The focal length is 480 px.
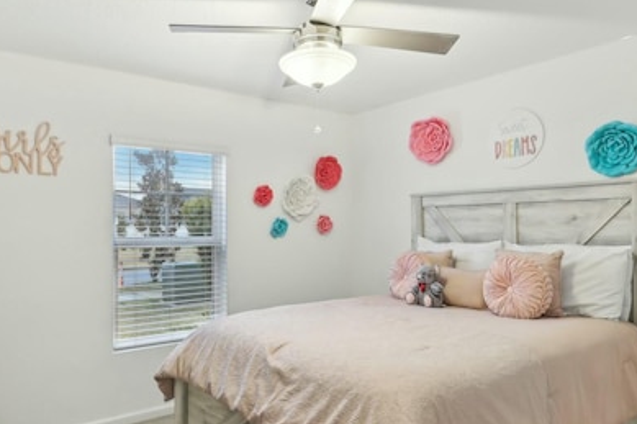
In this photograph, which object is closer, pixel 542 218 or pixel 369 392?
pixel 369 392

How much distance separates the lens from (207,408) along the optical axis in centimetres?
223

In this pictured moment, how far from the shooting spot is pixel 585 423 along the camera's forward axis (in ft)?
6.72

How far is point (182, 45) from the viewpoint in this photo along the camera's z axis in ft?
8.84

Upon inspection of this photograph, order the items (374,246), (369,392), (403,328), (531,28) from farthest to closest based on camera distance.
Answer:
(374,246) → (531,28) → (403,328) → (369,392)

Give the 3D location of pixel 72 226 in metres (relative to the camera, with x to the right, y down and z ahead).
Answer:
(-1.56, 0.09, 2.91)

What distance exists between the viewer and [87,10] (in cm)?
224

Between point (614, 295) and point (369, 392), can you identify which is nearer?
point (369, 392)

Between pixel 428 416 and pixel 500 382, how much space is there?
40cm

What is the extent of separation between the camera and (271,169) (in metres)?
3.86

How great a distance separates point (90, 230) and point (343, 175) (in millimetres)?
2222

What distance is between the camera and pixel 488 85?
3.46m

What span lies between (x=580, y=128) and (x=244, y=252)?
2.38 metres

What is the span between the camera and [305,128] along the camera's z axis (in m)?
4.11

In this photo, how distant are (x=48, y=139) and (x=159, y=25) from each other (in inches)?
41.8

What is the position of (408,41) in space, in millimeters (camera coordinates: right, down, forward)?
(362, -700, 2032)

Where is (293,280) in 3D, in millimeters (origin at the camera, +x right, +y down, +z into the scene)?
(-218, 577, 3985)

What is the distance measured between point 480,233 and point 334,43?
6.52 ft

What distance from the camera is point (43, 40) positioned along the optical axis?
255cm

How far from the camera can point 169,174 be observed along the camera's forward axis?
3360mm

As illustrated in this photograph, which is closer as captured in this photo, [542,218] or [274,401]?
[274,401]

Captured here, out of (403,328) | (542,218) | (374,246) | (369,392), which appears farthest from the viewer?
(374,246)

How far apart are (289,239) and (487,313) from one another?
5.78 feet
